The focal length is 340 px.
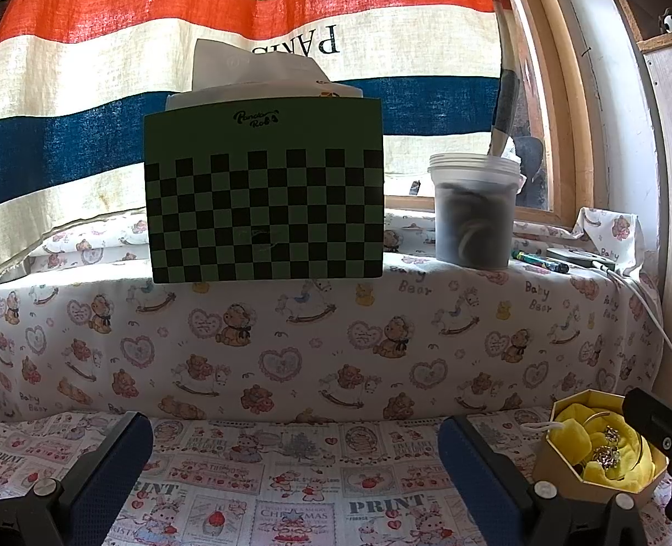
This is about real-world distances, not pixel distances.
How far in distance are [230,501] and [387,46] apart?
1.329ft

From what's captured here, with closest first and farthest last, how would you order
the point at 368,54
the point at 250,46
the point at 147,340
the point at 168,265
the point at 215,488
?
the point at 215,488
the point at 168,265
the point at 147,340
the point at 368,54
the point at 250,46

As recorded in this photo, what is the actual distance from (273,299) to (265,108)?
0.144m

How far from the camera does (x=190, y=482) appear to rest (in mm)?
190

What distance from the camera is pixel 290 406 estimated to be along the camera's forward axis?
28.3 cm

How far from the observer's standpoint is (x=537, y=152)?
1.502 ft

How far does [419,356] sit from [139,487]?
24.9cm

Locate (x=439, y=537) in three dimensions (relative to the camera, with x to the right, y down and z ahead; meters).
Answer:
(0.071, 0.158, 0.155)

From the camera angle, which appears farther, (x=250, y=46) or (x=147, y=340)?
(x=250, y=46)

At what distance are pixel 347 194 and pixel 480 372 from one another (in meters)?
0.203

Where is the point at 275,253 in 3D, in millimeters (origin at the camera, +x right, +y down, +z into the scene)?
(-42, -14, 234)

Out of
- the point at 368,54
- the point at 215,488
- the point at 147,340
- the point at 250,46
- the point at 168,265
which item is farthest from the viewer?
the point at 250,46

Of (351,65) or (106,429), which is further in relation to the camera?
(351,65)

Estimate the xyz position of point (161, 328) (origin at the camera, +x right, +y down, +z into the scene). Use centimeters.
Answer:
(-14.7, 4.4, 25.7)

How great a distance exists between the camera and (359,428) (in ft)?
0.910

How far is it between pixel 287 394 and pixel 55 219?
0.852 feet

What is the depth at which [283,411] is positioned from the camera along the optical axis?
0.929 ft

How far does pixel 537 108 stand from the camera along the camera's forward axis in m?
0.435

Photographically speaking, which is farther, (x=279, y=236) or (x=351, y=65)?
(x=351, y=65)

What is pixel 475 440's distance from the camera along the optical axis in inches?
3.27

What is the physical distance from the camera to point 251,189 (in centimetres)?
22.2

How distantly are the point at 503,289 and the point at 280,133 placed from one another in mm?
219

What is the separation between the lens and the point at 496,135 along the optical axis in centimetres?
28.1
